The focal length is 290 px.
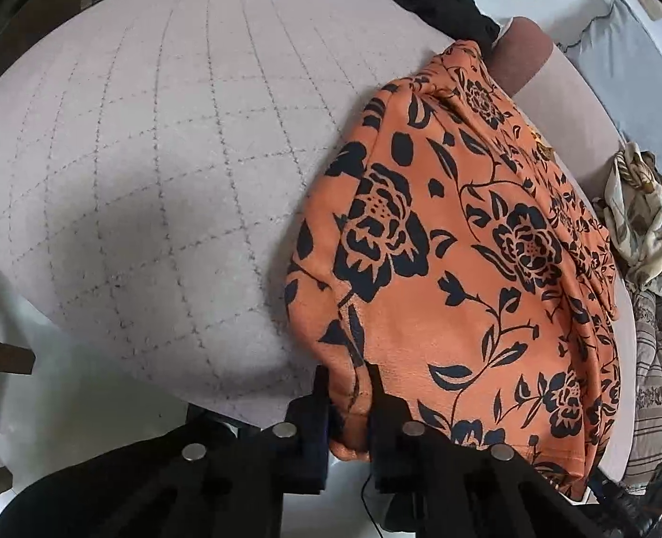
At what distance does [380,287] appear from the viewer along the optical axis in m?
0.125

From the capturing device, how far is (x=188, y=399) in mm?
103

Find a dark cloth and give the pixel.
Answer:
(444, 6)

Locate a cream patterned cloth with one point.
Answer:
(648, 219)

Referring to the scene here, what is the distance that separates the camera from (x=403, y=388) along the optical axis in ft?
0.391

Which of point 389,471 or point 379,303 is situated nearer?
point 389,471

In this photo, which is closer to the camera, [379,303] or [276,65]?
[379,303]

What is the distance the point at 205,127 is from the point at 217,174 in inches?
1.30

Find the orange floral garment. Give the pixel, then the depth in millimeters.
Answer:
(477, 267), 153 millimeters

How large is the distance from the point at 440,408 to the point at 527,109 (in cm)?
68.0

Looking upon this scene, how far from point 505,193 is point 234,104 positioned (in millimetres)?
190

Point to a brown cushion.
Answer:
[519, 52]

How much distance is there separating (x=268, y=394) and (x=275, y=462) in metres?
0.057

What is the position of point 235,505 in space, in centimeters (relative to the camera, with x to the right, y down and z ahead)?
(-2.1, 4.8, 4.3)

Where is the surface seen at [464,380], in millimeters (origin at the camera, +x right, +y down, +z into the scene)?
(69, 57, 132)

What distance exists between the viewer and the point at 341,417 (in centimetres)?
9.1

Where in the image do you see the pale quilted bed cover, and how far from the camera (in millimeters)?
(154,172), 117 millimeters

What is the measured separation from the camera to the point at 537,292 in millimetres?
178

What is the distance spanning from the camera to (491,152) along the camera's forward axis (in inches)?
7.48

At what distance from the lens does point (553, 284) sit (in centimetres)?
17.9

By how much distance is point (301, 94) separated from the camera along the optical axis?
0.165m

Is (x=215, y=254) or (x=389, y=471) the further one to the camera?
(x=215, y=254)
